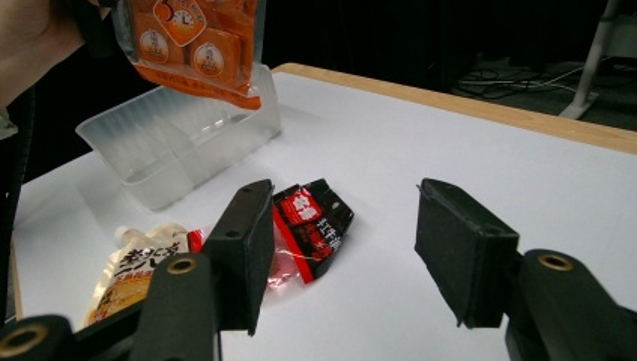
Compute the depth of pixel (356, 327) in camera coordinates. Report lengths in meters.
0.238 m.
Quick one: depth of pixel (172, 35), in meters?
0.364 m.
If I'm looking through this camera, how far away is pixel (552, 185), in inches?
11.9 in.
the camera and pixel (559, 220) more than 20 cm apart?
Yes.
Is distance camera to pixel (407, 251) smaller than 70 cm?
Yes.
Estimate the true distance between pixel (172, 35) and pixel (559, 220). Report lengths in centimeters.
42.6 cm.
